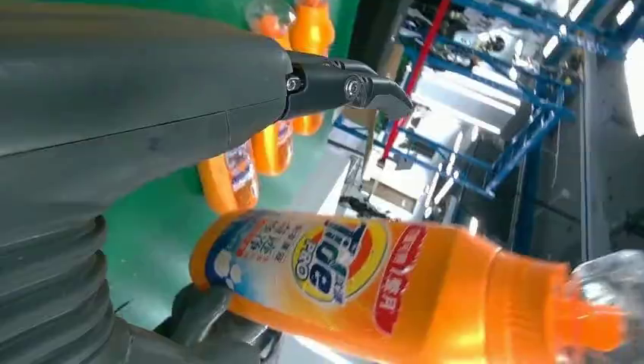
Q1. Let me check the distance from the surface at (547, 26) to the surface at (199, 182). Give it in centimeters. Number only.
A1. 288.9

Q2. I'd like the distance from the camera to the surface at (547, 26). Give it in centimeters. Number only.
A2. 239.9

Q3. The surface at (321, 26) — depth in centimeters? Number only.
A3. 54.4

Q4. How far does the surface at (199, 182) lie from the point of view of this shot in centimeters? Number only.
A4. 51.4

Q5. Would you say the surface at (310, 35) lies more than 100 centimeters from where the camera is? Return a boolean.
A5. false

